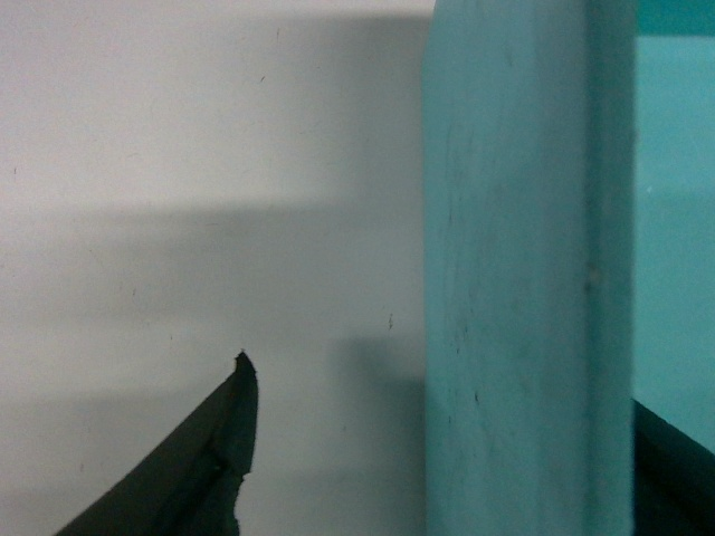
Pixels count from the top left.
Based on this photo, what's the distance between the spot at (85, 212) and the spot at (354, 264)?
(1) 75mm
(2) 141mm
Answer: 1
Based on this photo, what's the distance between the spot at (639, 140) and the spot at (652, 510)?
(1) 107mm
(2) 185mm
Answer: 1
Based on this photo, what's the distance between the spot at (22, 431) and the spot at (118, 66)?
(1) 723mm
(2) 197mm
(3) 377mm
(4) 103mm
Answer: 4
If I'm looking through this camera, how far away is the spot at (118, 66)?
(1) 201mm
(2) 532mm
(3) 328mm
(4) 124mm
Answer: 4
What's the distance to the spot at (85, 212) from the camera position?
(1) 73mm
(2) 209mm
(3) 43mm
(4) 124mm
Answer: 4
